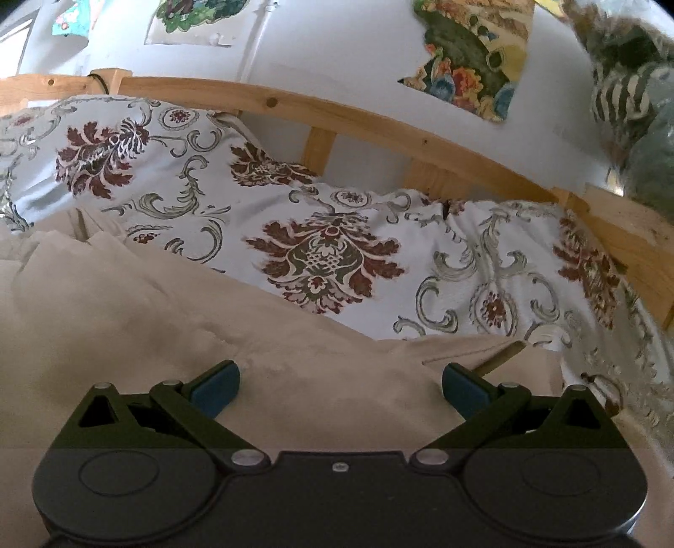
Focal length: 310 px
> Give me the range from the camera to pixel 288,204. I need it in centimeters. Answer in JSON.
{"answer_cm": 40.3}
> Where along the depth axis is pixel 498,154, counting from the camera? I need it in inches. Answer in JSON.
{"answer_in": 22.2}
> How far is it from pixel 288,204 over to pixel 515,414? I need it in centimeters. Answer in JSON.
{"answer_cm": 38.1}
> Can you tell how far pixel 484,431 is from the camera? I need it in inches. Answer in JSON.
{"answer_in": 2.5}
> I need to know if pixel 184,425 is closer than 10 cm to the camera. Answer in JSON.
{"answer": true}
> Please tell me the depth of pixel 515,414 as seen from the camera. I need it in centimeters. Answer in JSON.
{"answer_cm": 7.0}
